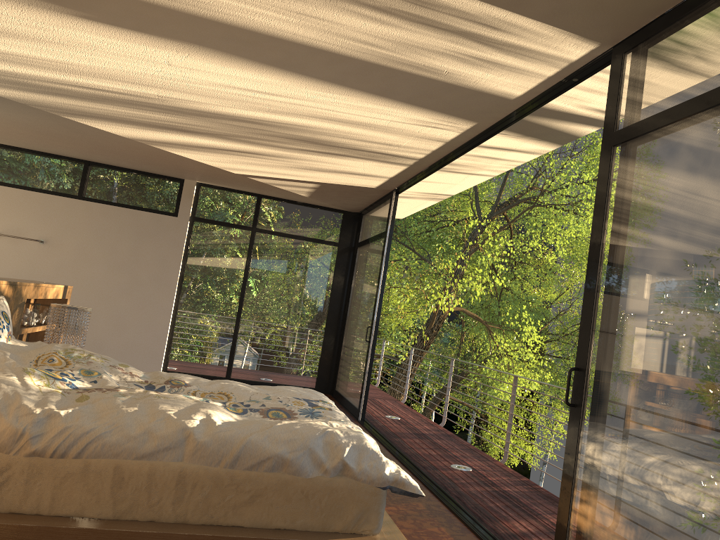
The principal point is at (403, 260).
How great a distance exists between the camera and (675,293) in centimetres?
220

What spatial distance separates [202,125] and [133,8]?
5.69ft

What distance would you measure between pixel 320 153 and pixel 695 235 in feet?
11.2

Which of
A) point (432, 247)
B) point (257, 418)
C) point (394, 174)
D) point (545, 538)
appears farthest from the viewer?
point (432, 247)

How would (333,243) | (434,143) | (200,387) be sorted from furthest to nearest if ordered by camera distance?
(333,243)
(434,143)
(200,387)

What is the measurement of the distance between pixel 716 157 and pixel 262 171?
4.38 m

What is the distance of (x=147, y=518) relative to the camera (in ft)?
7.05

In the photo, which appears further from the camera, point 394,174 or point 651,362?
point 394,174

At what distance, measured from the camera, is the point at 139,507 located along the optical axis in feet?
7.03

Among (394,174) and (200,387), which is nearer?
(200,387)

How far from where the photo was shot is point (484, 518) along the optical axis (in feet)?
12.1

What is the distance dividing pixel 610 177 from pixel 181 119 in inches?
109

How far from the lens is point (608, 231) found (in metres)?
2.67

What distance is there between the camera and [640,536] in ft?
7.10

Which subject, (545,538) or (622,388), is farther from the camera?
(545,538)

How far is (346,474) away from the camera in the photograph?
237 cm

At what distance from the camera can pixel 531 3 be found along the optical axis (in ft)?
8.03

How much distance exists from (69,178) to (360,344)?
4.13 metres

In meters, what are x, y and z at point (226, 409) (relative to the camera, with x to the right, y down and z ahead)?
(-0.76, 0.64, 2.69)

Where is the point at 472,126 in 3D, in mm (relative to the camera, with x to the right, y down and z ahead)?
(469, -912, 4237)

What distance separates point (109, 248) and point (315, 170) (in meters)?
3.44

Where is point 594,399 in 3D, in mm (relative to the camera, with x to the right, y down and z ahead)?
(787, 573, 2561)

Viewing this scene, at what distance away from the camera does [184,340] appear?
7.88 meters
